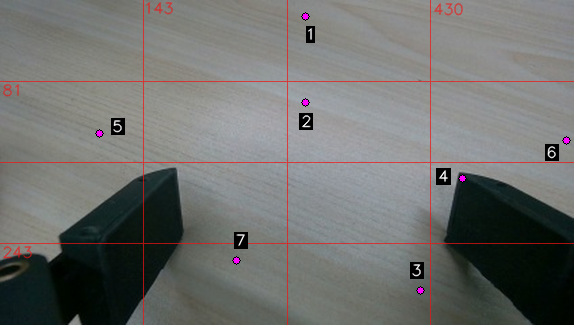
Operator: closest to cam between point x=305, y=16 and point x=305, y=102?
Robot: Point x=305, y=102
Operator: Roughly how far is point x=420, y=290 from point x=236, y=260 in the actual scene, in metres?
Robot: Approximately 0.059 meters
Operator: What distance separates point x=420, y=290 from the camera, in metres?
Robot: Approximately 0.091 meters
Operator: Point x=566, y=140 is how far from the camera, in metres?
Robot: Approximately 0.112 meters
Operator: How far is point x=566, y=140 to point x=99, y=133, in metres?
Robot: Approximately 0.183 meters
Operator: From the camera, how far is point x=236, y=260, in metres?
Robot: Approximately 0.096 meters
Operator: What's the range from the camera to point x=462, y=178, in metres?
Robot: Approximately 0.078 meters
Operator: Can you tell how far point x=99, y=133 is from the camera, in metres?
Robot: Approximately 0.118 meters
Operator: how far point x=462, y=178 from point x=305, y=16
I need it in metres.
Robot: Approximately 0.108 meters
